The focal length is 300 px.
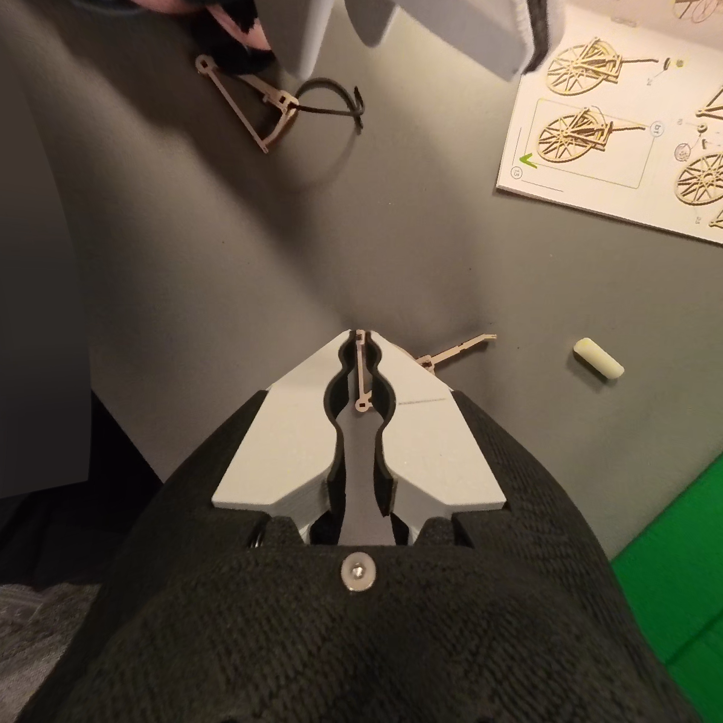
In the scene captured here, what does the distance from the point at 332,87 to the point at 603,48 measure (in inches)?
5.34

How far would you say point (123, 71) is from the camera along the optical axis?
14.0cm

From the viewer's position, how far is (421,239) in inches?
6.28

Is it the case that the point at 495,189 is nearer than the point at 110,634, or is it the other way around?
the point at 110,634

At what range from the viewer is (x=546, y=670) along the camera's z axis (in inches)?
1.59

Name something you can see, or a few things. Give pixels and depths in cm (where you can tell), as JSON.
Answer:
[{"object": "thin wooden strip", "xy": [362, 368]}, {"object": "dark bow", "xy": [332, 101], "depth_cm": 14.7}, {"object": "small white cylinder", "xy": [598, 363], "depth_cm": 16.9}, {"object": "grey table", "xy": [234, 254], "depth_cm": 15.5}]

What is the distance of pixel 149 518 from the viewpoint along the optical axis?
0.203ft

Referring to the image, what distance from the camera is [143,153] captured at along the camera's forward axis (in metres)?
0.146

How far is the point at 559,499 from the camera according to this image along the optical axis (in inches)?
2.57

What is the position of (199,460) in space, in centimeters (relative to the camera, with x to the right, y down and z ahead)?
(-4.0, 2.4, 7.4)

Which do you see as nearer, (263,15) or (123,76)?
(263,15)

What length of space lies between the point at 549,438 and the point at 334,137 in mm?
203

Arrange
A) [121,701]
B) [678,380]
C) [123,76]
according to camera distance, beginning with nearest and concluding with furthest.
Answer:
[121,701] < [123,76] < [678,380]

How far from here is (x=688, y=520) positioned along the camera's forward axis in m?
0.178

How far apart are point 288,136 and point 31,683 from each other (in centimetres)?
166.8

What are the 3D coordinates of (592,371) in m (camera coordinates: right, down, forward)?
(0.134, 0.006, 0.176)

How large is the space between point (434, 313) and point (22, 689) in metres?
1.681

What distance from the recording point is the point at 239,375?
0.165m
